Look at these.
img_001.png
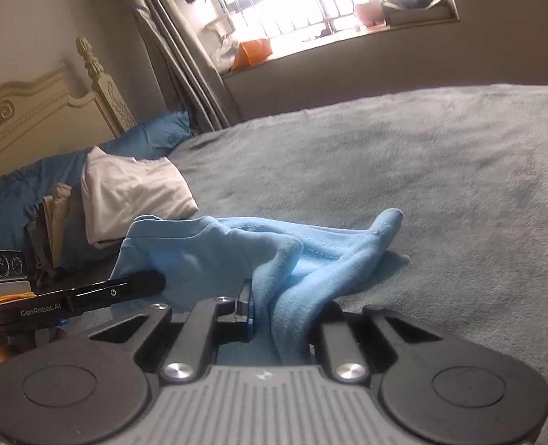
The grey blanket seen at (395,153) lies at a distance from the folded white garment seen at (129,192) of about 22 inches.
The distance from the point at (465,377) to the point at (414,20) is 62 inches.
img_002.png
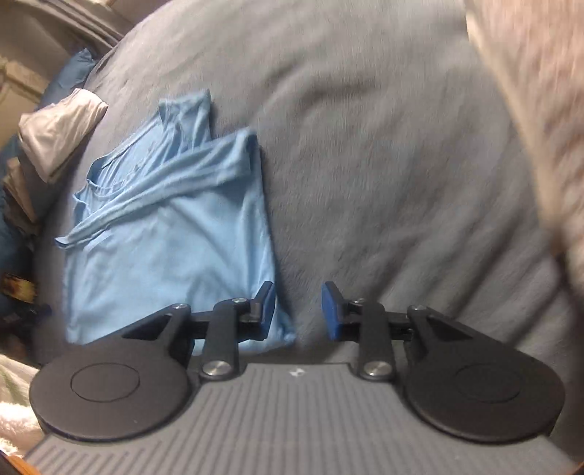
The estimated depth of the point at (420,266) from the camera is 6 inches.
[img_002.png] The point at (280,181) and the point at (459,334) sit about 7 inches from each other.
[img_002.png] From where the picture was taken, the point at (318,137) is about 8 inches away.
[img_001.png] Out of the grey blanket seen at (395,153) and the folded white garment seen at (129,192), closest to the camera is the grey blanket.
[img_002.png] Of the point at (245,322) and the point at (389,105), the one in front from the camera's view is the point at (245,322).
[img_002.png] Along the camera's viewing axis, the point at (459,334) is 3 inches out.
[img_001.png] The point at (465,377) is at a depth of 2 inches.
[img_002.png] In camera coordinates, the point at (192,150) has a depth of 10 inches.
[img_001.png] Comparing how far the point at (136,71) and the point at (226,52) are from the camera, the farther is the point at (226,52).
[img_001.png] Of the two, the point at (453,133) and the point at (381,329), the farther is the point at (453,133).
